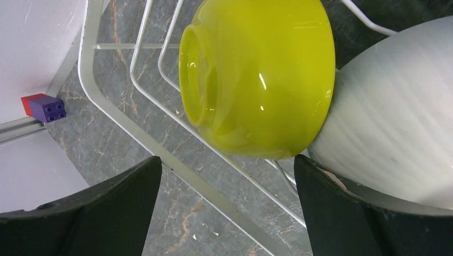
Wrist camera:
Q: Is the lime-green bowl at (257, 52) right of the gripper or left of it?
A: I'm going with right.
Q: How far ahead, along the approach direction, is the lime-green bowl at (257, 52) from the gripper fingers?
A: That'd be 0.8 centimeters.
